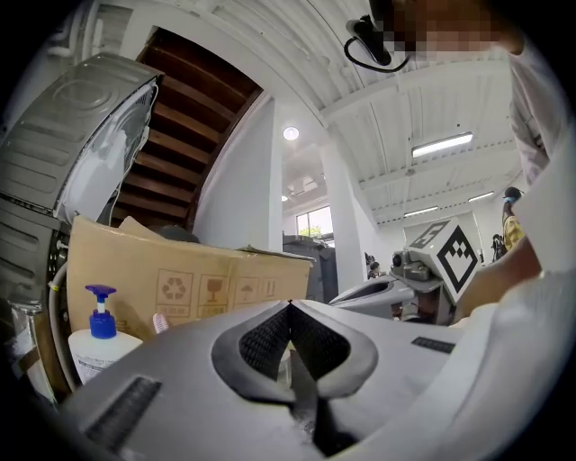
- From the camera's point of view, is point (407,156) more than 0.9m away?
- Yes.
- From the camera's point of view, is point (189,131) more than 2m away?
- No.
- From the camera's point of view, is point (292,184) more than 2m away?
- Yes.
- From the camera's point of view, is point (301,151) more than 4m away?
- No.
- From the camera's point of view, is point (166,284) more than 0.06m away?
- Yes.
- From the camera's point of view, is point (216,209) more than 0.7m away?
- Yes.
